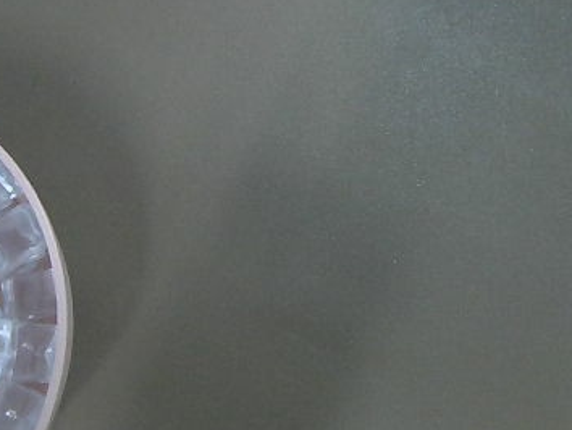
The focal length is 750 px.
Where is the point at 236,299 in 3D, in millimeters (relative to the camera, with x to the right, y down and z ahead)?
(-24, 42, 369)

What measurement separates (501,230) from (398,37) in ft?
0.37

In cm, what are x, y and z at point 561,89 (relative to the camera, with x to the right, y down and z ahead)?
(14.2, -6.5, 38.7)

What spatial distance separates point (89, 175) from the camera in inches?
14.90

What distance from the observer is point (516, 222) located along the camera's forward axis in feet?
1.23

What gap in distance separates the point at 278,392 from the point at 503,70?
0.20m

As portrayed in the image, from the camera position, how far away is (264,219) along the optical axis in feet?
1.23

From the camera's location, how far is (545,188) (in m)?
0.38

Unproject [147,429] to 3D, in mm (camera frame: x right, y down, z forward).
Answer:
(-66, 102, 359)

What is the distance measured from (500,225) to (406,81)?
87mm

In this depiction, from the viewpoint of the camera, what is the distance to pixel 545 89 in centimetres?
38.7

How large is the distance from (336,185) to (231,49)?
0.09m

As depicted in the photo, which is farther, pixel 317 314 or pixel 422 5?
pixel 422 5

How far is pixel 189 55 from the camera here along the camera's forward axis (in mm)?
389

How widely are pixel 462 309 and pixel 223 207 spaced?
128 millimetres

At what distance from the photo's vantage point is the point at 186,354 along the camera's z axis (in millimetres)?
365

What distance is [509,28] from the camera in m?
0.39

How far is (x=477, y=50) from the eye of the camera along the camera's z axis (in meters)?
0.39

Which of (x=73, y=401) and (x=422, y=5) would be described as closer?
(x=73, y=401)

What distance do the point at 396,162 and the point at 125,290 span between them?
0.15 metres
